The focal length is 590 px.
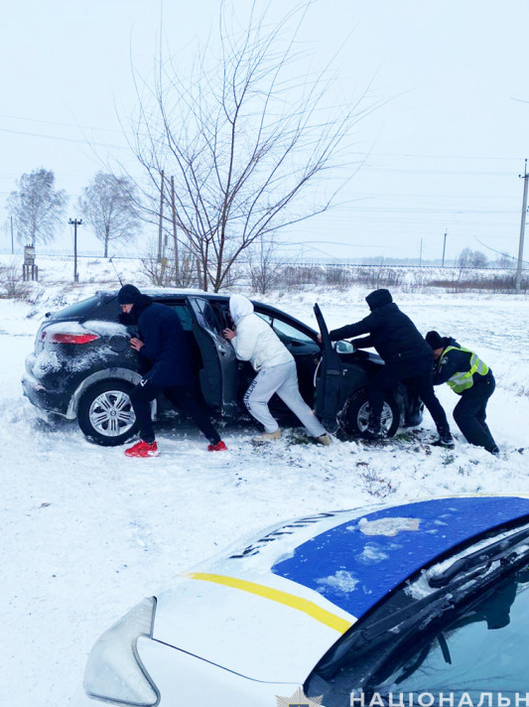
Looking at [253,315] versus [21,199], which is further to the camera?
[21,199]

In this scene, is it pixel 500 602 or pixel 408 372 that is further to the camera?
pixel 408 372

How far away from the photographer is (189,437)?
6.23 meters

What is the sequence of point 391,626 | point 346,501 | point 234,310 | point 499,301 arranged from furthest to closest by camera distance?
point 499,301 → point 234,310 → point 346,501 → point 391,626

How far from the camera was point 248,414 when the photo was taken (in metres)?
6.25

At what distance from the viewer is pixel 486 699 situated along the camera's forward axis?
1.37 meters

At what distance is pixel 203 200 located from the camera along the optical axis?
8.11 meters

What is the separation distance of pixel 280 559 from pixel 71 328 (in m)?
4.03

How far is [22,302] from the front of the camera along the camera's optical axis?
2142cm

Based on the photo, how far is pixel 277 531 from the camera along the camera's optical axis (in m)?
2.63

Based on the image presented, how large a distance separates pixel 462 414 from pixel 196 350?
2.86 m

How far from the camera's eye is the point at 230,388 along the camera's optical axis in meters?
5.97

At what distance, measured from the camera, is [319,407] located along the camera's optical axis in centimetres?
577

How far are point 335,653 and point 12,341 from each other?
39.3 ft

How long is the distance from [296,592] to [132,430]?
4.10 meters

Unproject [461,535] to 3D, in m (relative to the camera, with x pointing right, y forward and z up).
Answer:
(0.72, 2.17, -0.67)

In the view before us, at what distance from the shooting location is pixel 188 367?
18.2ft

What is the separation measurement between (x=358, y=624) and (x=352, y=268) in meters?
49.5

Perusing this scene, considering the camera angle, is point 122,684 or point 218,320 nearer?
point 122,684

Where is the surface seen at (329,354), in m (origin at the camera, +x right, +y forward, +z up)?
(0.62, 5.65, -0.01)

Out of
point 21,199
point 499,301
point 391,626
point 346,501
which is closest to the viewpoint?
point 391,626

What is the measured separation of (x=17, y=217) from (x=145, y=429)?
221 feet

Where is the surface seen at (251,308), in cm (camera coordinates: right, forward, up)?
(-13, 580, 45)
